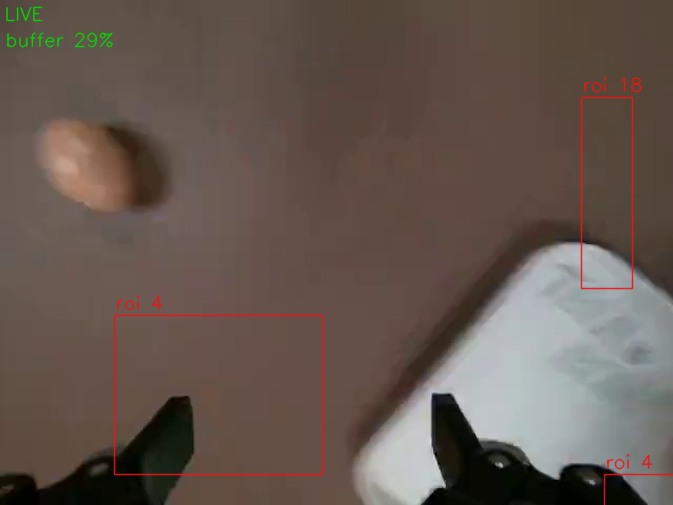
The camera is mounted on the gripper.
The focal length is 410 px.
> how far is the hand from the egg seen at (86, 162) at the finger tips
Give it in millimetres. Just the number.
191
